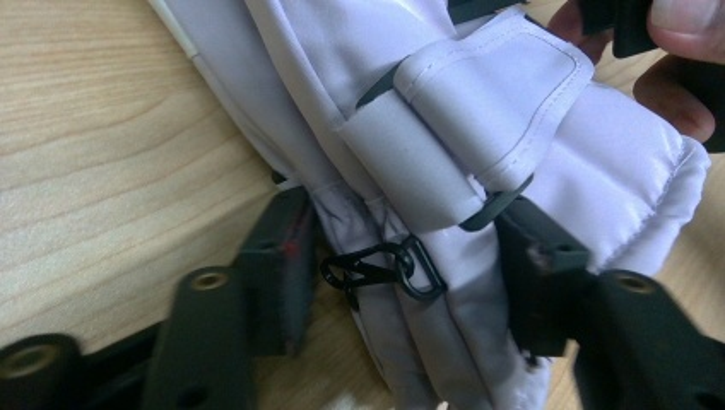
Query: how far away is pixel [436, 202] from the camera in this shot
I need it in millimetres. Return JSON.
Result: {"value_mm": 76}
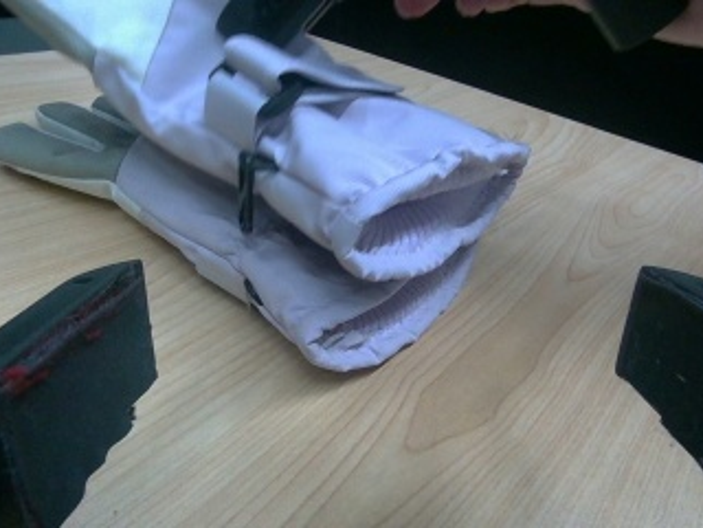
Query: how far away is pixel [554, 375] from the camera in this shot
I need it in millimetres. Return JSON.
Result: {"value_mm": 178}
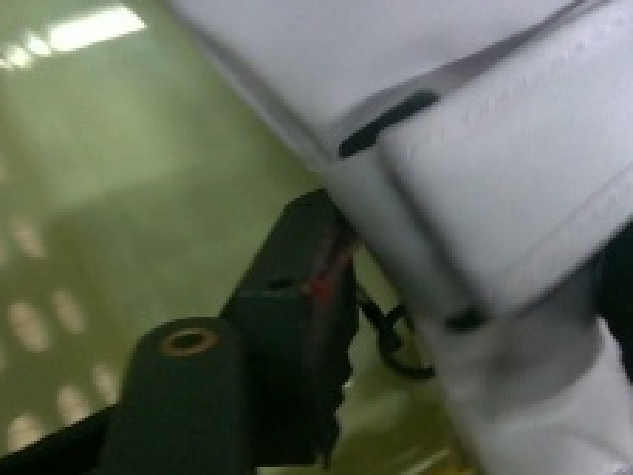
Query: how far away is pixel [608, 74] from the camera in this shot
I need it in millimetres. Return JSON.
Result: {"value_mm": 75}
